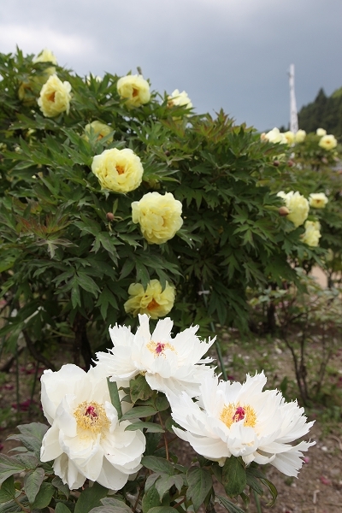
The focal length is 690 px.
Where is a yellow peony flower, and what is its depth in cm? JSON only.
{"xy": [157, 216], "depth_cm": 155.0}
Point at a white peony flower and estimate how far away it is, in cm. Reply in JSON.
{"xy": [242, 424], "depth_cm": 92.8}
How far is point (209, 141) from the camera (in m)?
1.829
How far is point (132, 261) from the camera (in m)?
1.600
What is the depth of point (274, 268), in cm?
199.7
